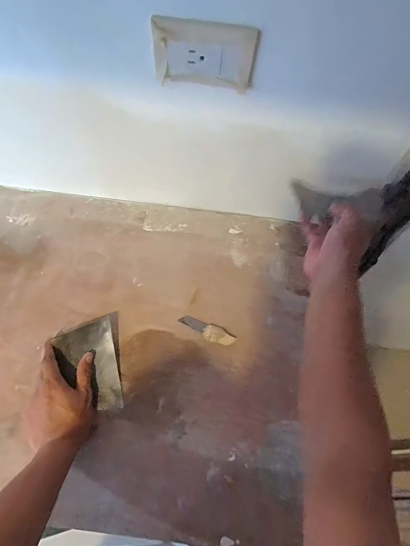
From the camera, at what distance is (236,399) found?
20.50 inches

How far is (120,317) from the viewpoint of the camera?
0.560m

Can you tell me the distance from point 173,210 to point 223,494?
515 mm

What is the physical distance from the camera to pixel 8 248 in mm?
607

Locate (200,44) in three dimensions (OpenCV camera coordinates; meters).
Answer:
(-0.005, -0.266, 0.364)

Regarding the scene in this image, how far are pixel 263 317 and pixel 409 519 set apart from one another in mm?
1255

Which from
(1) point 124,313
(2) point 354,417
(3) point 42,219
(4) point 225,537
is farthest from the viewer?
(3) point 42,219

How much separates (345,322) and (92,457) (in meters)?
0.415

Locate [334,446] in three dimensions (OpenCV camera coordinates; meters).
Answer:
(0.141, 0.189, 0.340)

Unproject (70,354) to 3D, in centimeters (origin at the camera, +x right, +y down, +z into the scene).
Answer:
(-21.6, 13.2, 50.2)

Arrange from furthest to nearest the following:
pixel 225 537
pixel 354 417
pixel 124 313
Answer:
pixel 124 313 > pixel 225 537 > pixel 354 417

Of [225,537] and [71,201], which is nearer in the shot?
[225,537]

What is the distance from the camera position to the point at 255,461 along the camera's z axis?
0.483 meters

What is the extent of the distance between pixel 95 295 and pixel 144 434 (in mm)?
254

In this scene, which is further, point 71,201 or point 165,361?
point 71,201

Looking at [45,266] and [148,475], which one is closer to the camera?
[148,475]

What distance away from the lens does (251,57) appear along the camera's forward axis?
14.50 inches

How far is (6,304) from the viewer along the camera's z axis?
0.569 metres

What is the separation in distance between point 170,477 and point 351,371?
31.9 cm

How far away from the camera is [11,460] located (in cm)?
48.0

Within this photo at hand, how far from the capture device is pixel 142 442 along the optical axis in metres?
0.493

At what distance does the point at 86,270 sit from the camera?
1.955 ft

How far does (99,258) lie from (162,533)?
0.455 metres
